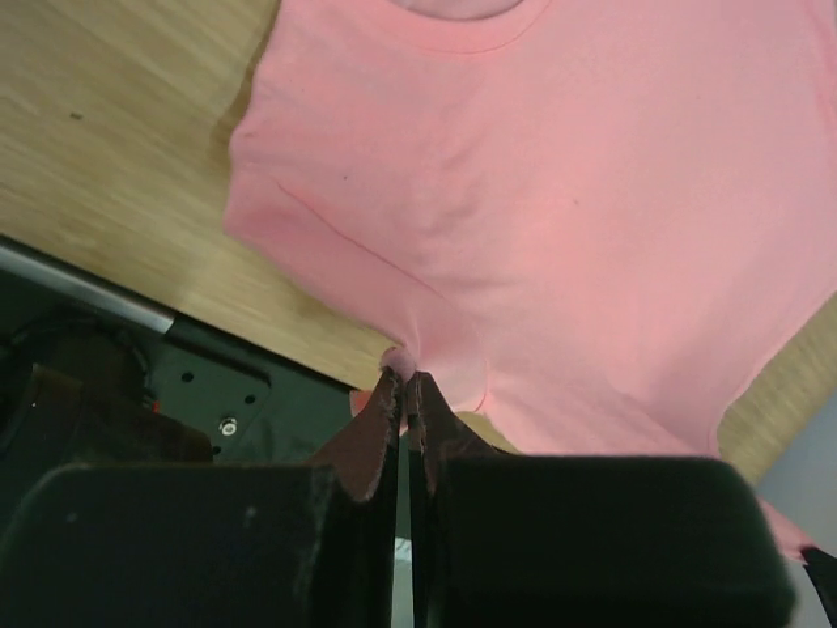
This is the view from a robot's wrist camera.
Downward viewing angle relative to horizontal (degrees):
53°
